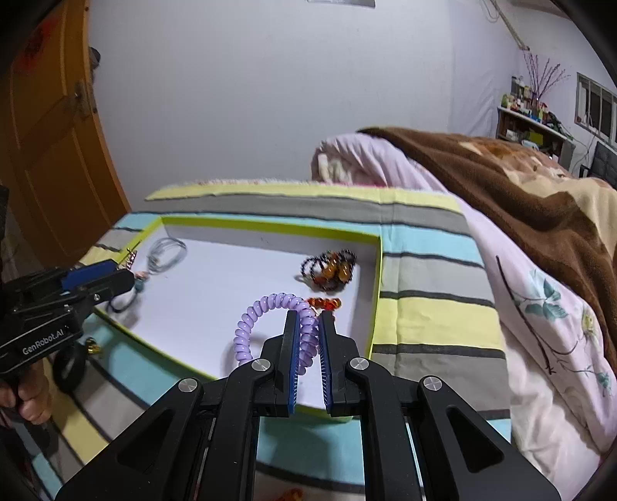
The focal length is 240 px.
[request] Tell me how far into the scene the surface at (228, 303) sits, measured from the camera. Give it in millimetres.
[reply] ~200mm
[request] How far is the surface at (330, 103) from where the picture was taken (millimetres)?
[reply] ~1082mm
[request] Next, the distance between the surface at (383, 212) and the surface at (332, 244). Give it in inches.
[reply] ~4.1in
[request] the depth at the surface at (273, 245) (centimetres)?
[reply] ~24.5cm
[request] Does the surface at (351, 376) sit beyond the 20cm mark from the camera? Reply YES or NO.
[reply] NO
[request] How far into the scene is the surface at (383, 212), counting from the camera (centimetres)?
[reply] ~28.3cm
